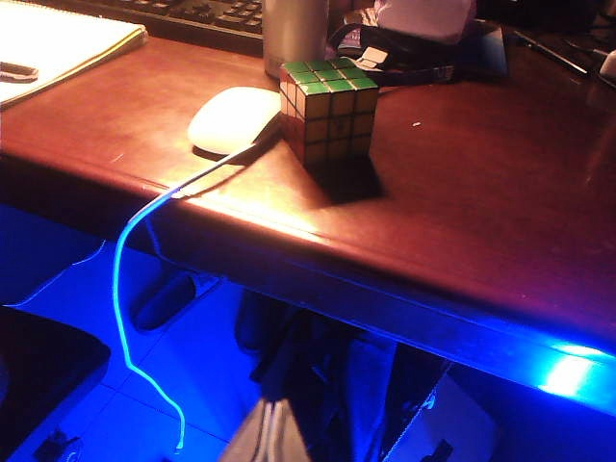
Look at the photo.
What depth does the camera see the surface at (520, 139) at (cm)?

38.8

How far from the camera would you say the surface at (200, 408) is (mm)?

972

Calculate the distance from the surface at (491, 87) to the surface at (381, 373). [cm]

44.4

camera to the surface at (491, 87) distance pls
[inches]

18.4

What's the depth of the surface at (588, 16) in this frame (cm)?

62.4

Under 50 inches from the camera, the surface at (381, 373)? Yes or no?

Yes.

